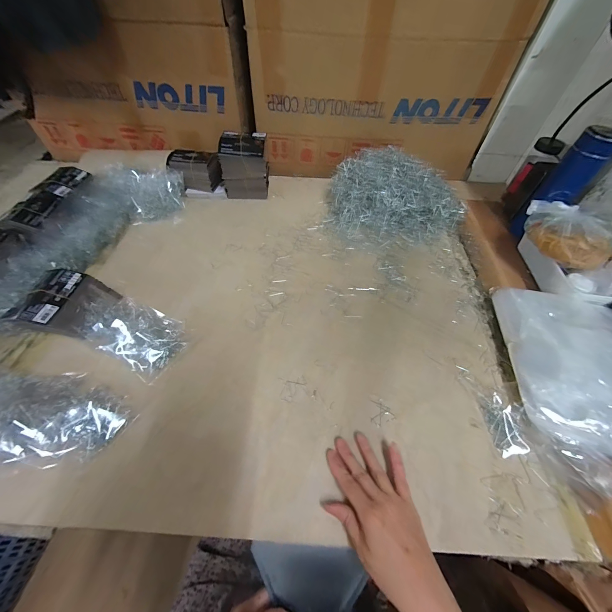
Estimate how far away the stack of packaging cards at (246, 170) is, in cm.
66.1
